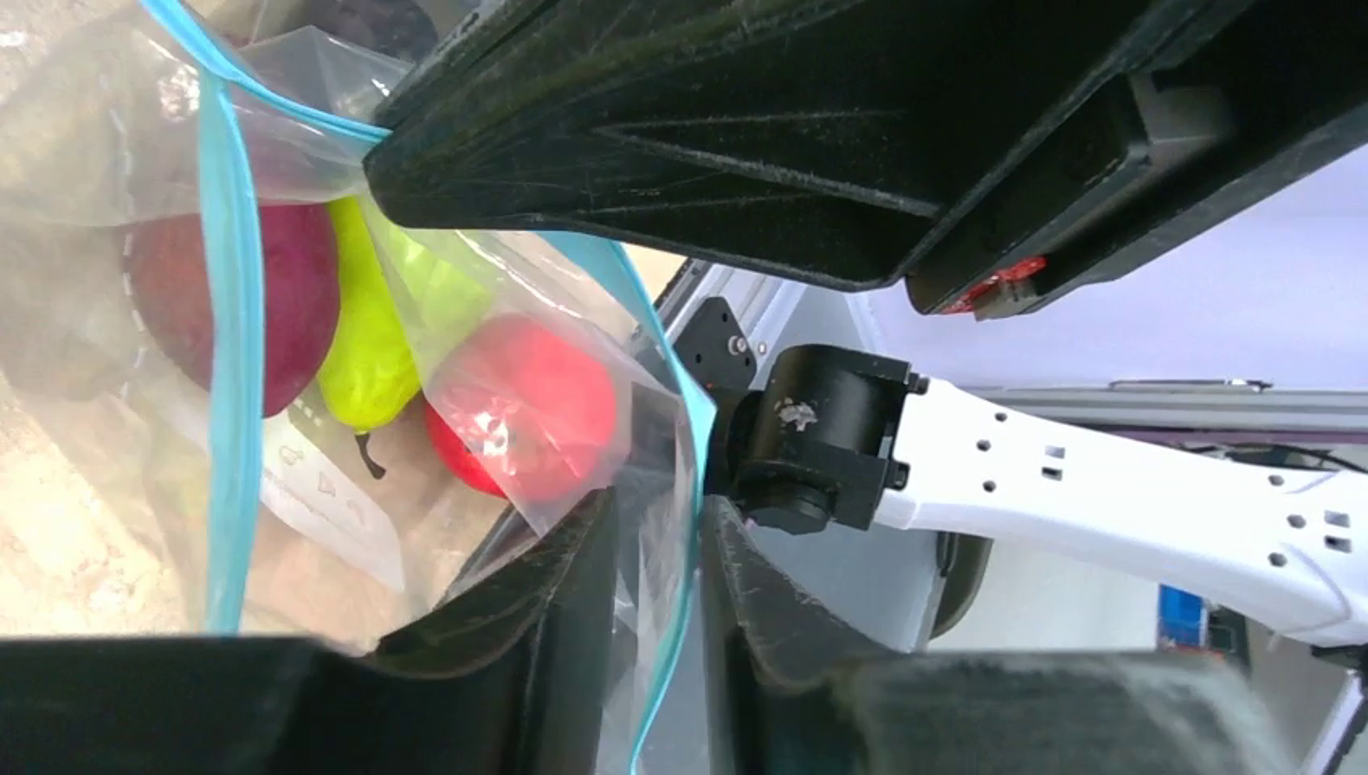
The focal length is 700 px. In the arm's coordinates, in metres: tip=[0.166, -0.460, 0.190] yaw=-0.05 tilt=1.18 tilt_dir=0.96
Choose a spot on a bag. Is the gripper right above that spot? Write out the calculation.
Bag: pixel (278, 557)
Going straight down, the gripper lands at: (290, 469)
Gap right in the picture: about -0.001 m
Gap up in the picture: about -0.033 m
Picture right, in the arm's axes = (cos(yaw), sin(yaw)) = (cos(-0.05), sin(-0.05)) = (0.999, -0.050)
Picture up, in the arm's axes = (-sin(yaw), cos(yaw)) = (0.050, 0.999)
Move = gap right * picture right + gap up * picture up = -0.001 * (0.999, -0.050) + (-0.033) * (0.050, 0.999) = (-0.003, -0.033) m
Target = tip + move = (0.166, -0.460) + (-0.003, -0.033) = (0.163, -0.493) m
Length of the move = sqrt((-0.003)^2 + (-0.033)^2) = 0.033 m
Lined up (within 0.02 m)? 0.033 >= 0.02, so no
